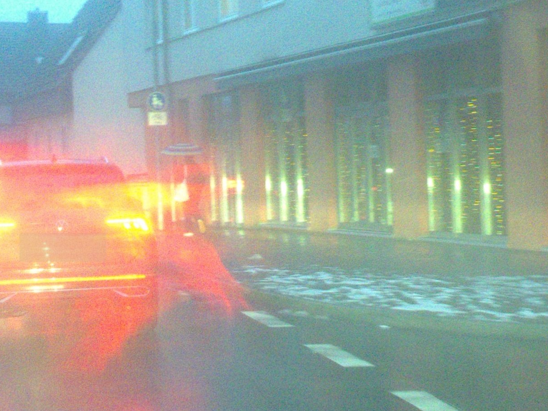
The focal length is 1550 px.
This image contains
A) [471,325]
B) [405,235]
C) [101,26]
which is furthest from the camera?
[101,26]

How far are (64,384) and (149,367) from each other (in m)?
0.72

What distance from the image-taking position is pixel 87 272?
43.7 ft

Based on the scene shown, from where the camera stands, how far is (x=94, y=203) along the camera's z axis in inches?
524

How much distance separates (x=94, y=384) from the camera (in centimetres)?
1329

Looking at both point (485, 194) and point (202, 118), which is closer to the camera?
point (485, 194)

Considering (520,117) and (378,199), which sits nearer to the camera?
(520,117)

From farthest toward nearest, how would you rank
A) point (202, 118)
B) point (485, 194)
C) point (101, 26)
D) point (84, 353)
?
point (101, 26), point (202, 118), point (485, 194), point (84, 353)

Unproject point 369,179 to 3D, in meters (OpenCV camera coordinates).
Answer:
(1.66, -0.45, 26.84)

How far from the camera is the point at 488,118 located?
21990 millimetres

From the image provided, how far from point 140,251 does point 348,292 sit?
341 cm

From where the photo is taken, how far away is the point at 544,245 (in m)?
20.4

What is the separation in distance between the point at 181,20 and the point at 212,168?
7906 millimetres

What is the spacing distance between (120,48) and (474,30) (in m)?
30.0

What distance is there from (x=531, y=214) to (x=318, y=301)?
572 cm

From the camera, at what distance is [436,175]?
23.8 m

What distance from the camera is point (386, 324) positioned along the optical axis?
14986mm

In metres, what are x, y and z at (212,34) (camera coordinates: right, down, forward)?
(-1.39, -3.85, 35.03)

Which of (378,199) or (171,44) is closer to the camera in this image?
(378,199)

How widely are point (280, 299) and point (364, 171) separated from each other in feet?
34.3

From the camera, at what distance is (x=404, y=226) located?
25.3m

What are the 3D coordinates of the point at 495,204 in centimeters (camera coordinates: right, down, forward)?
(318, -2, 2206)

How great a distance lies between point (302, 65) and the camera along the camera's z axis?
1136 inches
